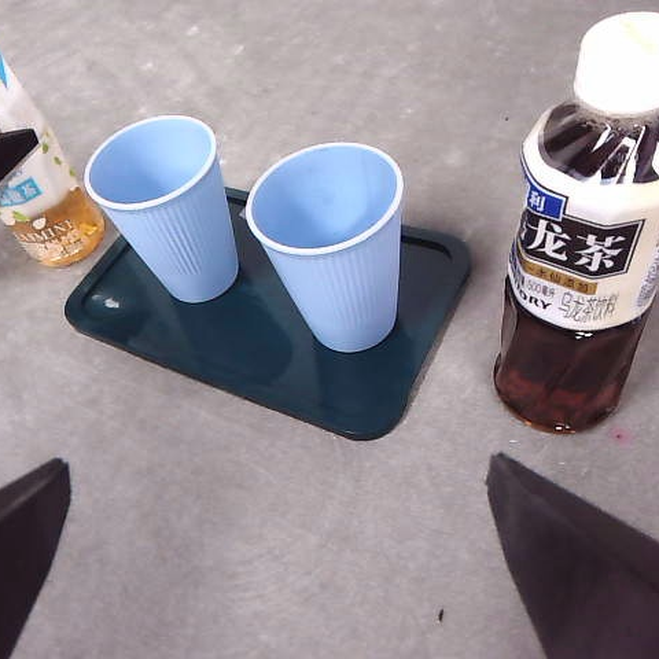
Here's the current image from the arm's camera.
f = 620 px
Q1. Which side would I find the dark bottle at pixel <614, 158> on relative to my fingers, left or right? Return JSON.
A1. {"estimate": "right"}

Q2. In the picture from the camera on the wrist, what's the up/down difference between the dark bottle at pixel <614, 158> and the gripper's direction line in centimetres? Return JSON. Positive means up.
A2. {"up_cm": 5.0}

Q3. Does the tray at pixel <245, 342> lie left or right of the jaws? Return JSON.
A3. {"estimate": "left"}

